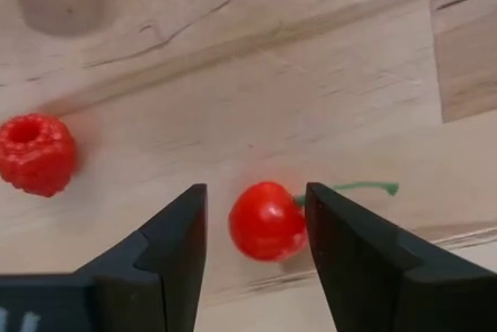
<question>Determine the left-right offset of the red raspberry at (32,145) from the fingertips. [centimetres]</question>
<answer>6.6 left</answer>
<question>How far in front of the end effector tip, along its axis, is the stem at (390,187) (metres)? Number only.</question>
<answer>0.014</answer>
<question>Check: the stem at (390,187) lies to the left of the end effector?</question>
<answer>No</answer>
